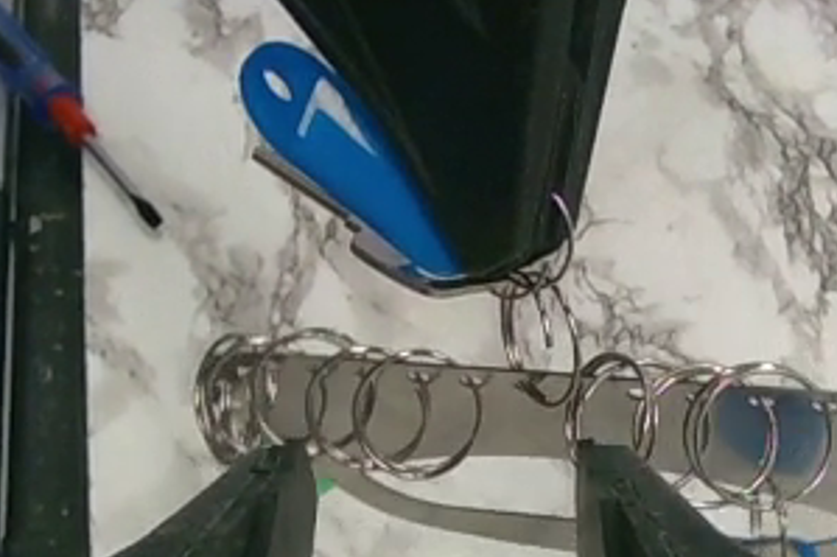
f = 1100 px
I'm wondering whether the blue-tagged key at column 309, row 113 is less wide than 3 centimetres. yes
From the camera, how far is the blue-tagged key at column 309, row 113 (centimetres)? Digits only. 16
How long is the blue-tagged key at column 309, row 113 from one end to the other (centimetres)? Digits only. 4
